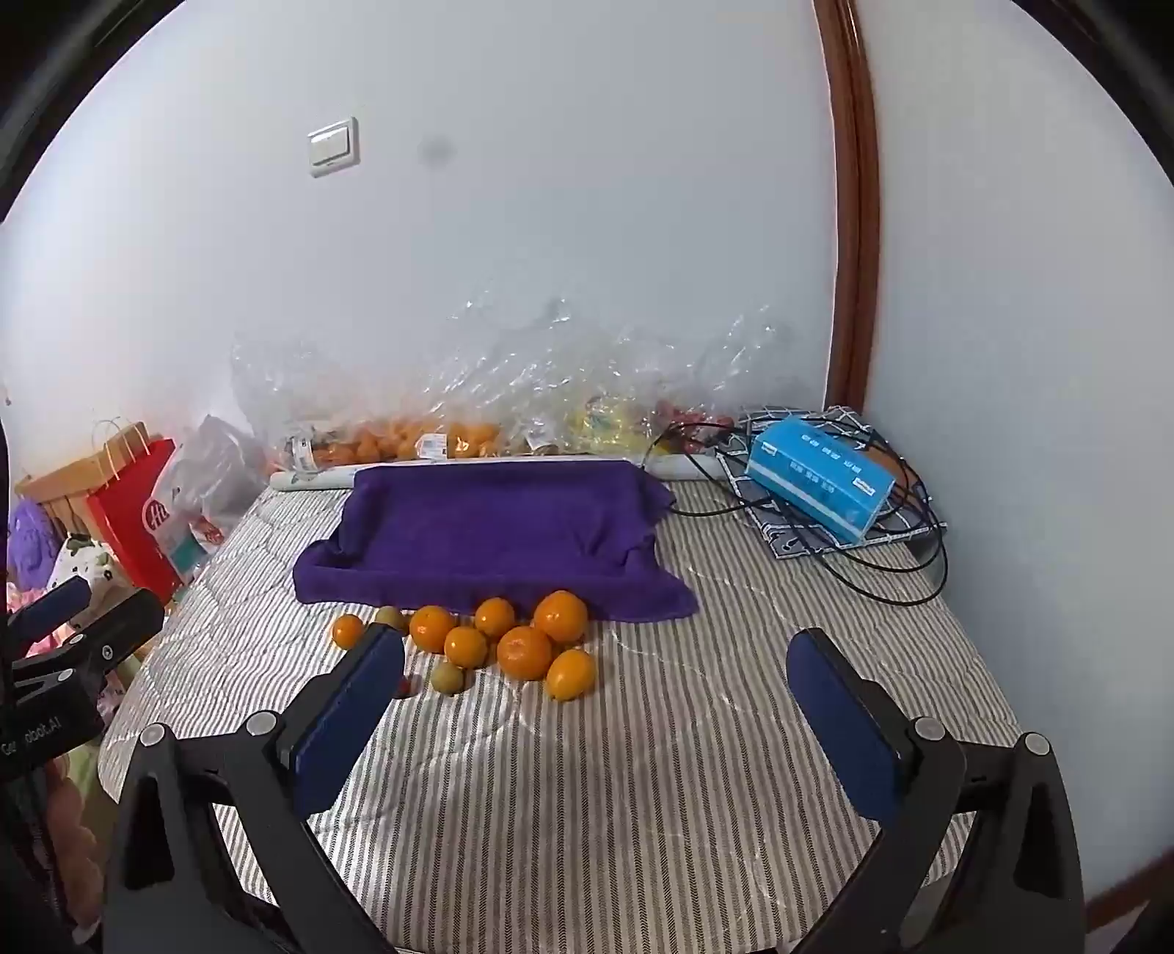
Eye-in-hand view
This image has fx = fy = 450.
Input: With only a small cloth at hand, which would be easier to cover completely, the blue box at (841,488) or the orange at (523,650)?
Output: the orange
Input: After setting the jaws for the blue box at (841,488) and then reaching for the orange at (523,650), is the jaw gap too wide or too narrow?
Output: too wide
